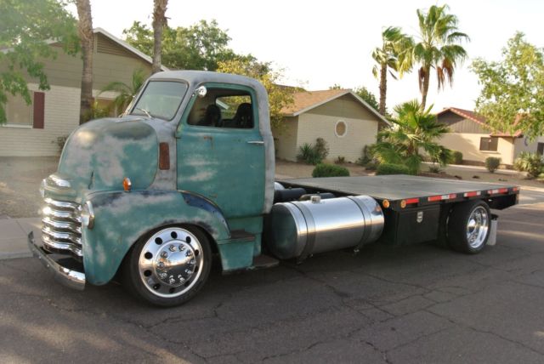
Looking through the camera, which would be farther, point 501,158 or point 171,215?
point 501,158

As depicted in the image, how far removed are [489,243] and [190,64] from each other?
36543mm

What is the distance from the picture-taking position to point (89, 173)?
180 inches

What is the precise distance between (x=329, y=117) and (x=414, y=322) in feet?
76.4

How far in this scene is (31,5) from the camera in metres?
12.4

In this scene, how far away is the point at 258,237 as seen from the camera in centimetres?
551

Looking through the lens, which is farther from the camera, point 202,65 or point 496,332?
point 202,65

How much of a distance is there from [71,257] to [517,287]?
203 inches

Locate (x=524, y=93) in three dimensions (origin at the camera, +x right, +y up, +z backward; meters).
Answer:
(12.18, 4.25, -23.19)

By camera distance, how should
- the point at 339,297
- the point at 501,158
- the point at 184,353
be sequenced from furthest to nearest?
1. the point at 501,158
2. the point at 339,297
3. the point at 184,353

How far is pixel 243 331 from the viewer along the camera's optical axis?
4.30m

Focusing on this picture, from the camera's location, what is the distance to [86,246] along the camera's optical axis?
4.27 m

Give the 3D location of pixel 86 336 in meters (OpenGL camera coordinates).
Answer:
(-1.57, -1.30, -4.05)

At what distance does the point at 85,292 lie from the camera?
5.02 metres

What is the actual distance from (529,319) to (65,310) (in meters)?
4.58

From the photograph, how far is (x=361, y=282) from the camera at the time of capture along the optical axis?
5.90 meters

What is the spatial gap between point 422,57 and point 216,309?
23.1 meters

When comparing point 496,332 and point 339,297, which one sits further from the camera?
point 339,297

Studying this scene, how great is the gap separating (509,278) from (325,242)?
2.62 m

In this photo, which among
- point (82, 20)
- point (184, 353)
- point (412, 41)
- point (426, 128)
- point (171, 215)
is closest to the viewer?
point (184, 353)

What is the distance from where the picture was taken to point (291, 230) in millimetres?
5398

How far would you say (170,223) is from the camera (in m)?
4.50

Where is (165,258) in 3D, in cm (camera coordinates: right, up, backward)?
(-102, -73, -458)
